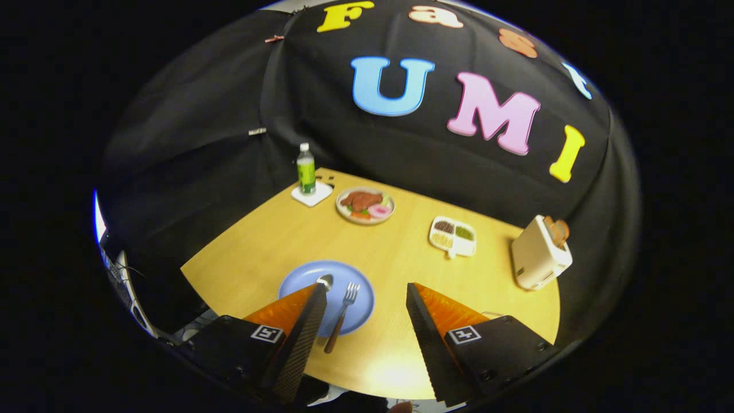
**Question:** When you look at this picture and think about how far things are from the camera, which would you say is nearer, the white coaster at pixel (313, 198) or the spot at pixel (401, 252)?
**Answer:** the spot at pixel (401, 252)

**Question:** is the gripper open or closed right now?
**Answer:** it's open

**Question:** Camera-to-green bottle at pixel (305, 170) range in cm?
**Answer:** 61.0 cm

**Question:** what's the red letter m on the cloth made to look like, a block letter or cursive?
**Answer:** block letter, but the m is pink

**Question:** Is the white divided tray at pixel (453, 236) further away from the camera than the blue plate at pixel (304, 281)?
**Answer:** yes

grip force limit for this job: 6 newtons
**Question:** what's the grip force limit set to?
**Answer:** the grip force limit is 6 newtons.

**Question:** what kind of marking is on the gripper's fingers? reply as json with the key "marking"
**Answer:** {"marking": "black and white square tags"}

